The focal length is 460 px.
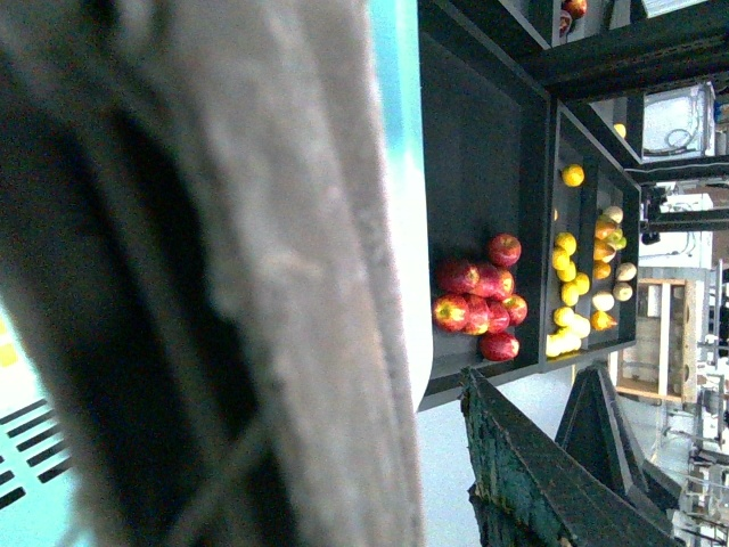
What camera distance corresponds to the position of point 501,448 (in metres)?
0.08

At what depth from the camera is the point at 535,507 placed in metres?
0.07

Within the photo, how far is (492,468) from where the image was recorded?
0.08 m

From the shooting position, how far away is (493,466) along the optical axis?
0.267 feet

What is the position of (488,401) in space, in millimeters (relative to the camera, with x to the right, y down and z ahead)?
(23, 23, 86)

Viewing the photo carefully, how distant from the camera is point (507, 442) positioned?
0.08m

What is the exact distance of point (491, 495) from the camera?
0.08m

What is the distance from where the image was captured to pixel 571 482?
0.07 meters

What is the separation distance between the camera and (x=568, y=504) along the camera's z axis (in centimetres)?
6.4

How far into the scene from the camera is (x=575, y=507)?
63mm
